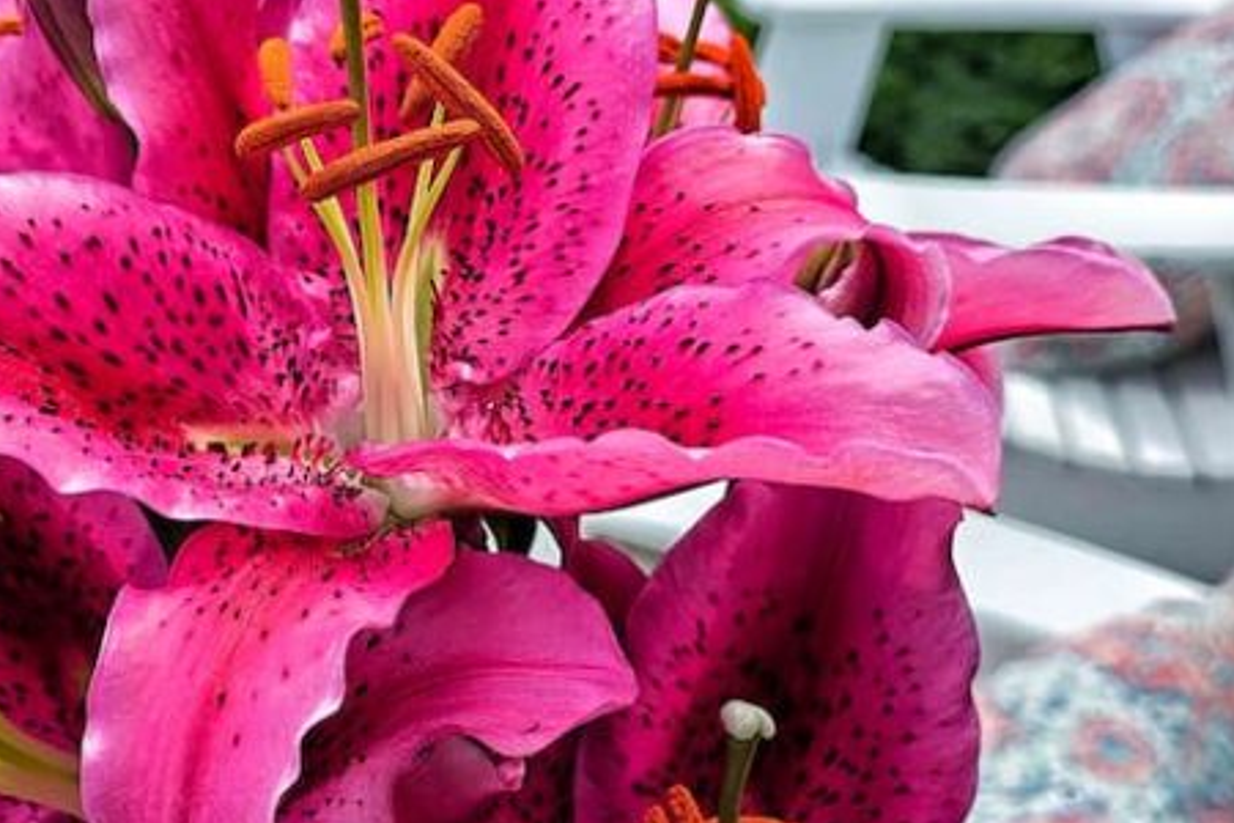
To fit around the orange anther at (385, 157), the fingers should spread 0.4 cm.
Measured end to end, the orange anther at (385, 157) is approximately 2.4 cm.
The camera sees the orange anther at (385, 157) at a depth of 51.3 cm.
